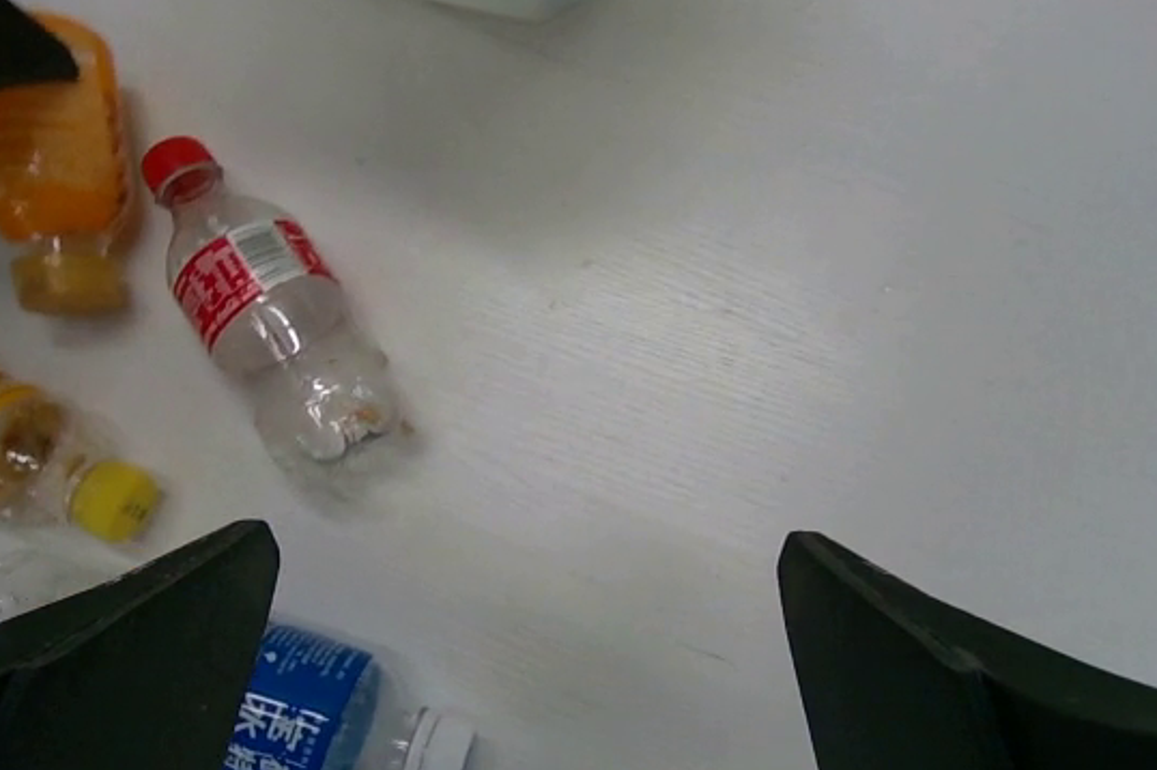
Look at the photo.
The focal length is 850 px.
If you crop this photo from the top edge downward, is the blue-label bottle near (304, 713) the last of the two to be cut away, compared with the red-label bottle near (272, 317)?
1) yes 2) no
1
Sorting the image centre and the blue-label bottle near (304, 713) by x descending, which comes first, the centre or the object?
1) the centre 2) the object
1
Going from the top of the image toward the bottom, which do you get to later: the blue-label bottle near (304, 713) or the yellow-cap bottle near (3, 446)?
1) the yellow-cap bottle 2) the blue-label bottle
2
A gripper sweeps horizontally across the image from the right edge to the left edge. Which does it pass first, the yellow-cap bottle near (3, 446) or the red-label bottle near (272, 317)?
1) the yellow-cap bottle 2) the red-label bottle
2
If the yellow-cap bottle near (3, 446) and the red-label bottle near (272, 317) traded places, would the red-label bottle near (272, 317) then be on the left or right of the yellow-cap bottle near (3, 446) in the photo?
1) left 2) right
1
